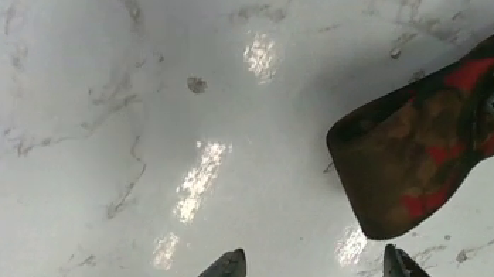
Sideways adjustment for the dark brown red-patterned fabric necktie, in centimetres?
2.8 cm to the right
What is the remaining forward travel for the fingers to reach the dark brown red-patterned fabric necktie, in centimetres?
Roughly 3.6 cm
